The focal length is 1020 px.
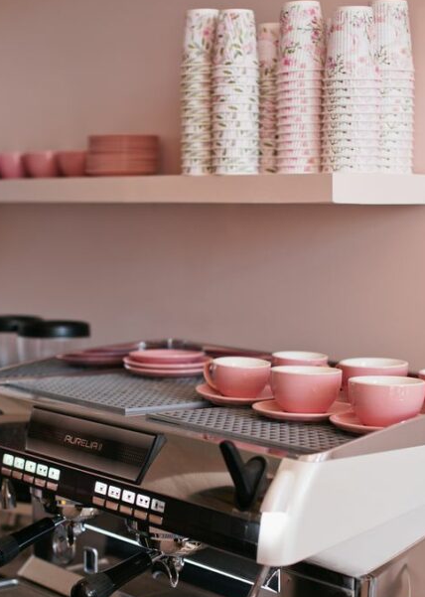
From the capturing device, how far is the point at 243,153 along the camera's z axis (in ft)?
5.03

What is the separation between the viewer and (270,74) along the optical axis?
1.56m

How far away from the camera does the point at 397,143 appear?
4.86 feet

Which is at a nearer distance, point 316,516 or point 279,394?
point 316,516

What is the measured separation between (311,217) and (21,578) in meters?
0.75

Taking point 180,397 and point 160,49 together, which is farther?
point 160,49

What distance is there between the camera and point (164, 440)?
1.12 m

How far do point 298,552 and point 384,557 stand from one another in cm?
17

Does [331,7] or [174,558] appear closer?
[174,558]

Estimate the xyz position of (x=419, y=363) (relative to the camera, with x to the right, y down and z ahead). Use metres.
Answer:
(0.32, 0.10, 1.60)

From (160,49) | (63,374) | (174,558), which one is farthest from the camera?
(160,49)

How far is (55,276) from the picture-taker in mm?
2258

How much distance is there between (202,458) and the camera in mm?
1078

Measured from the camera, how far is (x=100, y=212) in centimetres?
214

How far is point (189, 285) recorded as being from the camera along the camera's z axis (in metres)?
1.96

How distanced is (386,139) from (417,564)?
0.61 m

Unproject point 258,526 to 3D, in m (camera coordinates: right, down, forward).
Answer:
(0.04, 0.22, 0.98)

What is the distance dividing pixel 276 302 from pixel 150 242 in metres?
0.35

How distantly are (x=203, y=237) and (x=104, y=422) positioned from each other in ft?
2.55

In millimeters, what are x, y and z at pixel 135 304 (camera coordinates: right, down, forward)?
(-157, 12, 2079)

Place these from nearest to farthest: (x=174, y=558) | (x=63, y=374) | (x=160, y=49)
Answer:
(x=174, y=558)
(x=63, y=374)
(x=160, y=49)

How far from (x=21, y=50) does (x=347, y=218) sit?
0.98 metres

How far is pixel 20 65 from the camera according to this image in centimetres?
230
